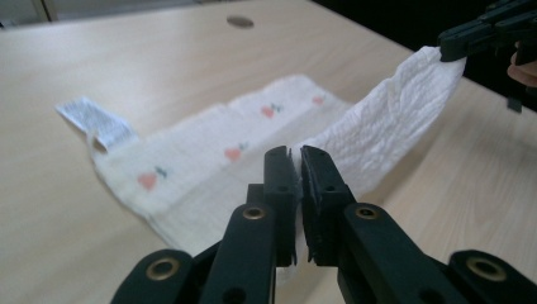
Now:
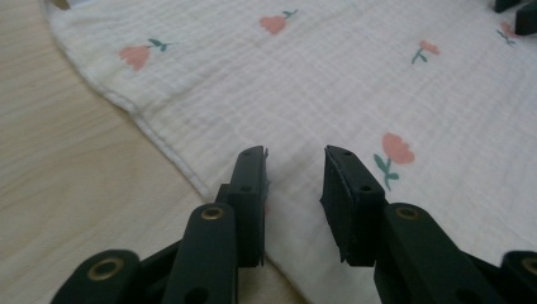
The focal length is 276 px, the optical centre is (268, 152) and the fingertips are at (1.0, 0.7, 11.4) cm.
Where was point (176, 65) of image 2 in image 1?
[173, 186]
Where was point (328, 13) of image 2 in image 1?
[268, 144]
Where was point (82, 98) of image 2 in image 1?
[115, 212]
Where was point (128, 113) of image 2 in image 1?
[146, 220]
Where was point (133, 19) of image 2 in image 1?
[146, 157]
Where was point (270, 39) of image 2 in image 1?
[231, 165]
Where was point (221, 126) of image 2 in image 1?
[201, 225]
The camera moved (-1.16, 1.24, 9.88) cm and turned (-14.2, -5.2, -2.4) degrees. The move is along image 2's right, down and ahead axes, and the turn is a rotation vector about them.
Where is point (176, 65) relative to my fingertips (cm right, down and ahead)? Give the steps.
Same point in image 1: (173, 186)
Lens distortion: small
With the camera's turn undone = (173, 186) rotated by (14.2, 5.2, 2.4) degrees = (200, 114)
Parallax in y = 114 - 65 = 49 px
Pixels from centre = 114 - 152 = -38 px
Depth = (focal length * move down - pixels from centre * move ahead) / parallax = (276 * 1.24 - (-38) * 9.88) / 49 = (342.24 - (-375.44)) / 49 = 717.68 / 49 = 14.6 cm
Right of the camera = (x - centre x) * depth / focal length = (176 - 268) * 14.6 / 276 = -4.9 cm
Down from the camera = (y - centre y) * depth / focal length = (65 - 152) * 14.6 / 276 = -4.6 cm
Offset = (right, down, depth) - fingertips = (-4.9, -4.6, 14.6) - (1.0, 0.7, 11.4) = (-5.9, -5.3, 3.2) cm
Between the fingers? no
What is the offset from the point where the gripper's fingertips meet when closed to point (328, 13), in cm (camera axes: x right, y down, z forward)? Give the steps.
Same point in image 1: (268, 144)
Lens distortion: small
With the camera's turn undone = (268, 144) rotated by (14.2, 5.2, 2.4) degrees = (296, 74)
Parallax in y = 74 - 13 = 61 px
Pixels from centre = 74 - 152 = -78 px
Depth = (focal length * move down - pixels from centre * move ahead) / parallax = (276 * 1.24 - (-78) * 9.88) / 61 = (342.24 - (-770.64)) / 61 = 1112.88 / 61 = 18.2 cm
Right of the camera = (x - centre x) * depth / focal length = (328 - 268) * 18.2 / 276 = 4.0 cm
Down from the camera = (y - centre y) * depth / focal length = (13 - 152) * 18.2 / 276 = -9.2 cm
Offset = (right, down, depth) - fingertips = (4.0, -9.2, 18.2) - (1.0, 0.7, 11.4) = (3.0, -9.9, 6.8) cm
Between the fingers? no
